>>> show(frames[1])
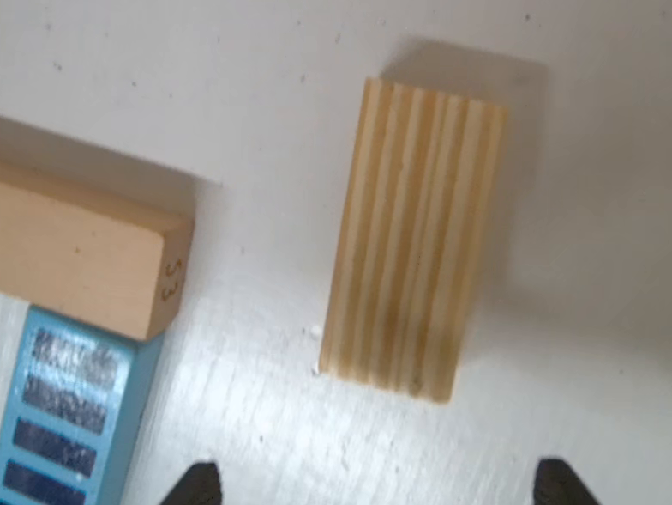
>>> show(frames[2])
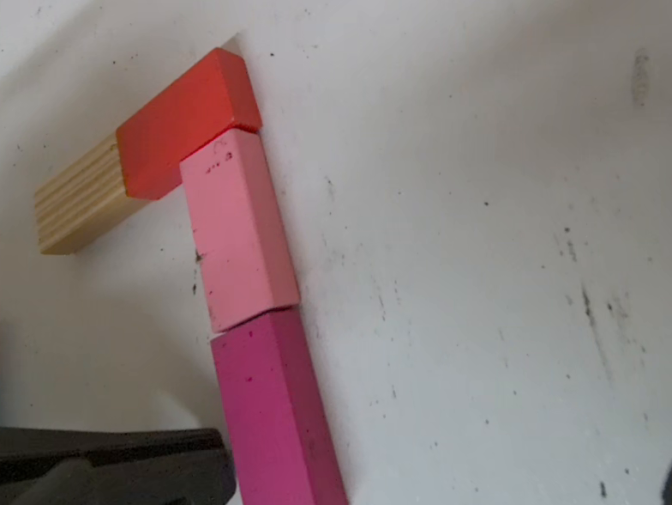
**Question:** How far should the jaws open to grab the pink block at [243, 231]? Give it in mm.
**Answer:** 33 mm

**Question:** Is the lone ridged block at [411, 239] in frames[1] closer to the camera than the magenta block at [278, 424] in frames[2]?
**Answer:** Yes

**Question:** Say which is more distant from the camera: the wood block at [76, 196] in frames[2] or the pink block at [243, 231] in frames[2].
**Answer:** The wood block

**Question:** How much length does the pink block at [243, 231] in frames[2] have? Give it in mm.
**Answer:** 59 mm

